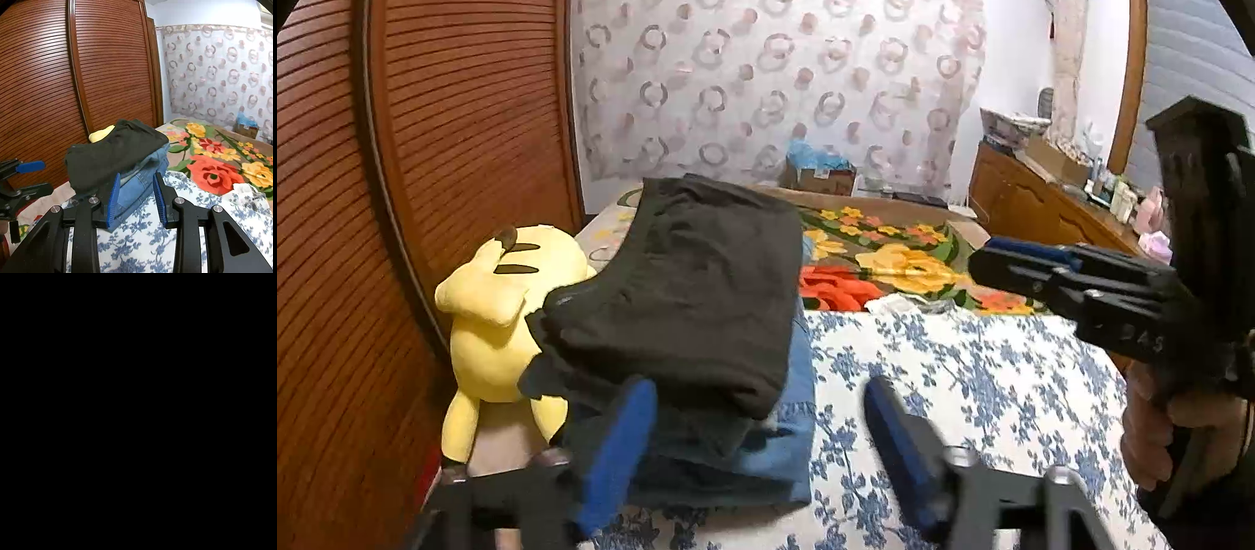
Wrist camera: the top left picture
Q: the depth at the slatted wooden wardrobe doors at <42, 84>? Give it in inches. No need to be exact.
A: 24 in
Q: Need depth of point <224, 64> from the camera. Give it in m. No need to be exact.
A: 1.29 m
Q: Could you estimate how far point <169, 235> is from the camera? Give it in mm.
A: 217 mm
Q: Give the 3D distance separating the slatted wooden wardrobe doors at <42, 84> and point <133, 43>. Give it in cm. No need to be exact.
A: 82 cm
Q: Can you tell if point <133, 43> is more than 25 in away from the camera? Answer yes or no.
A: Yes
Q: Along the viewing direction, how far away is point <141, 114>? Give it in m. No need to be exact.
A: 1.29 m
